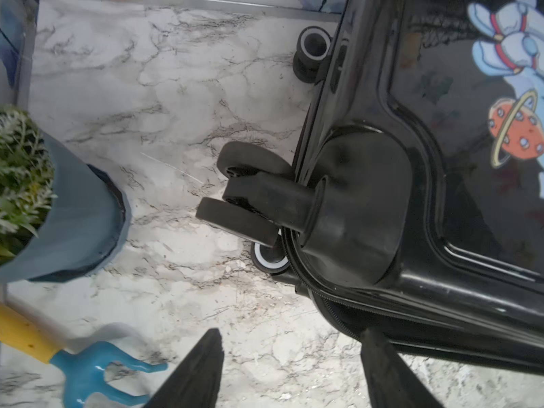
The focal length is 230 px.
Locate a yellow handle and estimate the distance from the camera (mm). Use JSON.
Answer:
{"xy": [16, 330], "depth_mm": 249}

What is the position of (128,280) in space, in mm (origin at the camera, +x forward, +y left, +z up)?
(293, 176, -89)

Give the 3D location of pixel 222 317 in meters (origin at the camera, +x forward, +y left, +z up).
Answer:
(0.295, 0.061, -0.136)

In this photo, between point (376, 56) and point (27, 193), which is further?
point (27, 193)

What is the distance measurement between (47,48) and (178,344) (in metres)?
0.415

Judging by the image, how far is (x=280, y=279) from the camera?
0.289 meters

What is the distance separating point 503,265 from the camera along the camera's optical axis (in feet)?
0.329

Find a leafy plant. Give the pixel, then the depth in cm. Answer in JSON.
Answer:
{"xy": [75, 218], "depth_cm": 20.9}

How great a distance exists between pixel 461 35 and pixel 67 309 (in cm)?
43.8

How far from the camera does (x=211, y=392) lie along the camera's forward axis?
0.270 feet

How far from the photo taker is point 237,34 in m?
0.376

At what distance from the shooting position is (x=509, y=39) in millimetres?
136

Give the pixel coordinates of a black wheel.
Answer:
[238, 208]

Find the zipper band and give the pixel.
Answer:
[332, 300]

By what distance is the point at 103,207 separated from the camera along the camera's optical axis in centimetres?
24.9

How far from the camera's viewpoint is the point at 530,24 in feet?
0.467

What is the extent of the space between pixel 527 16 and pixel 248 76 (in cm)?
31.0

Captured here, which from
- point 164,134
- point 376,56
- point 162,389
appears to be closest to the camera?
point 162,389

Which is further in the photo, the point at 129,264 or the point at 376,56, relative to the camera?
the point at 129,264

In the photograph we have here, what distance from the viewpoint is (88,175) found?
230 mm

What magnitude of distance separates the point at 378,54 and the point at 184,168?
271 millimetres
